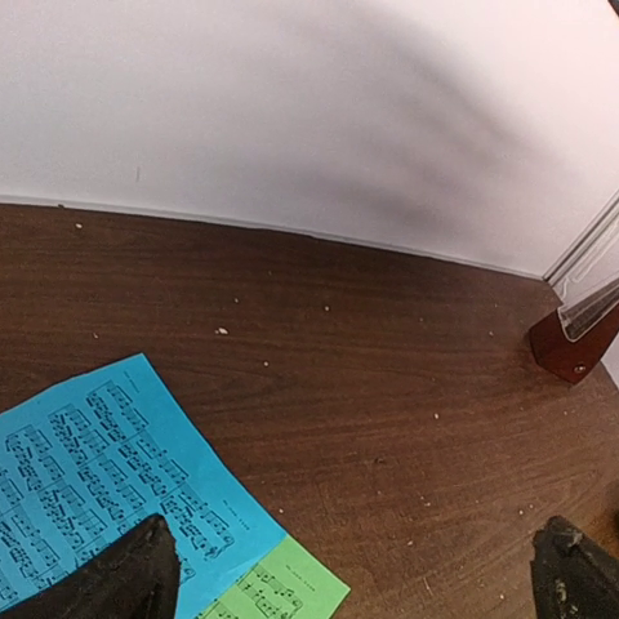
**Should the jaws be shifted right to match up with the blue sheet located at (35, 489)? (yes/no)**
no

**how much further forward from the fingertips to the blue sheet
Report lengths in mm. Digits only.**
104

